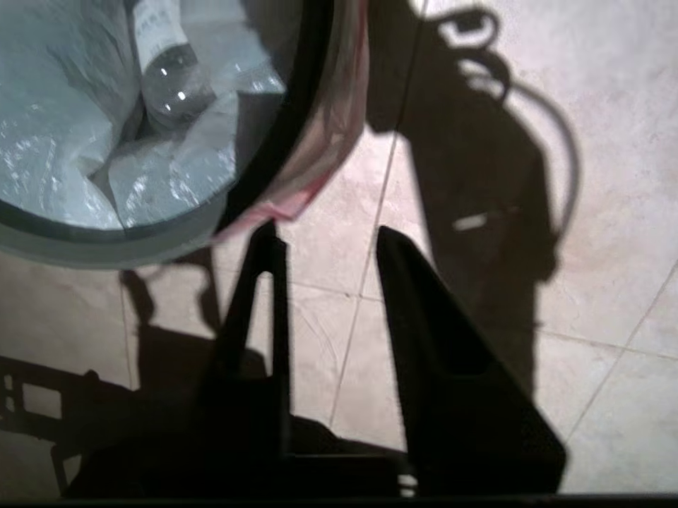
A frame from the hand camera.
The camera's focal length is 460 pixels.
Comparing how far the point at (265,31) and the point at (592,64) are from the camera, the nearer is the point at (265,31).
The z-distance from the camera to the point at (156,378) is 0.65 metres.
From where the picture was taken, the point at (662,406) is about 0.58 metres away.
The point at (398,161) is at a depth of 0.47 metres.
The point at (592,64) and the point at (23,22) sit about 0.42 metres from each other.
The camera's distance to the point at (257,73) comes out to 0.19 metres.
